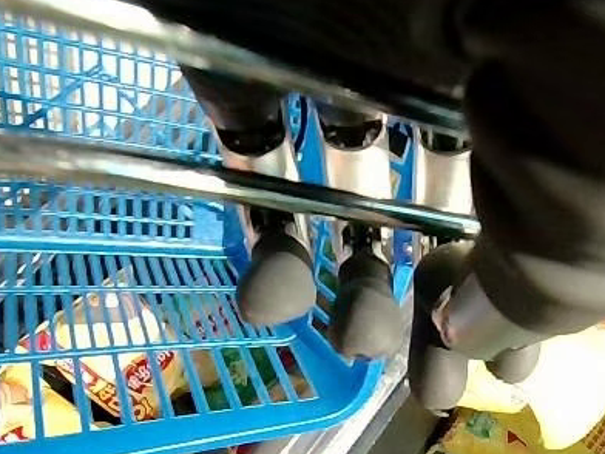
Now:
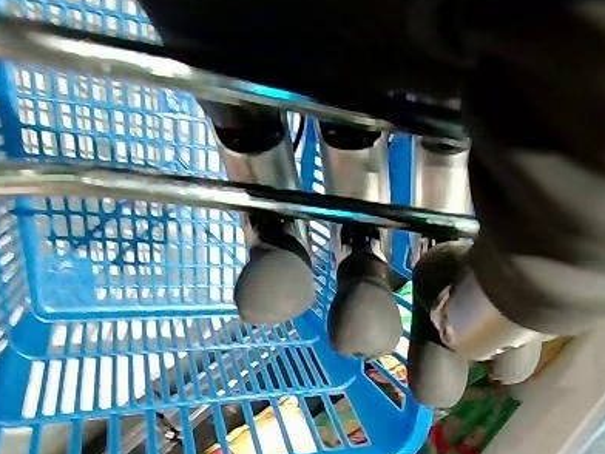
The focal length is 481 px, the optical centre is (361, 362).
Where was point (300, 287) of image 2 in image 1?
moved
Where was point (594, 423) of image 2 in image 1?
hidden
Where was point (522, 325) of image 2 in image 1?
on the gripper
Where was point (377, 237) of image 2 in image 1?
on the gripper
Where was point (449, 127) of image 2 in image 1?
on the gripper
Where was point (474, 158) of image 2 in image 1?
on the gripper
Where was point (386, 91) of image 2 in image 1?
on the gripper
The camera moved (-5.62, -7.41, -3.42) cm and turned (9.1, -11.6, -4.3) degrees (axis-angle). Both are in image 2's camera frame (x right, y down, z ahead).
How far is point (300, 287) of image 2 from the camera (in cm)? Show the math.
Match in image 1: it moved, so can't triangulate
Estimated depth ≈ 11.6 cm
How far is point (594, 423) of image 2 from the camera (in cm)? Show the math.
Match in image 1: hidden, so can't triangulate
Estimated depth ≈ 50.7 cm
